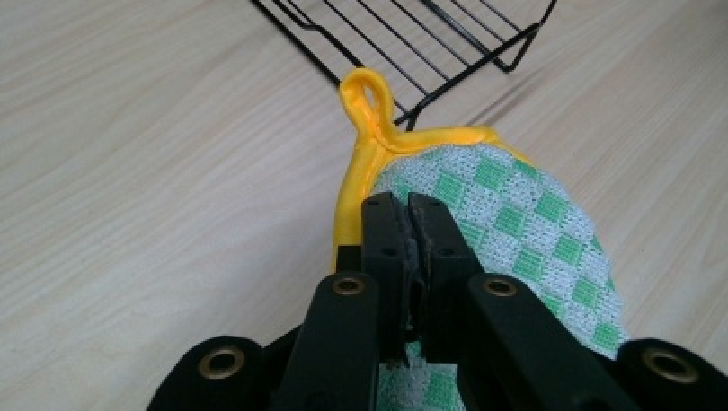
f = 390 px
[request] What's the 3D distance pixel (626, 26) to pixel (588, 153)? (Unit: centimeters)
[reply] About 14.2 cm.
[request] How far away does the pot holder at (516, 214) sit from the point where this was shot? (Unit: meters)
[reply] About 0.135 m.
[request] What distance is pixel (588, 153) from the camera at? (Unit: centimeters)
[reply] About 25.4 cm.
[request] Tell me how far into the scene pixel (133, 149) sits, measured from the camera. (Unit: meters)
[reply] About 0.225 m.
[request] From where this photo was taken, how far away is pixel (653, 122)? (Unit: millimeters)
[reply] About 270 mm.
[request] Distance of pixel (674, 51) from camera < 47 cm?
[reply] Yes.
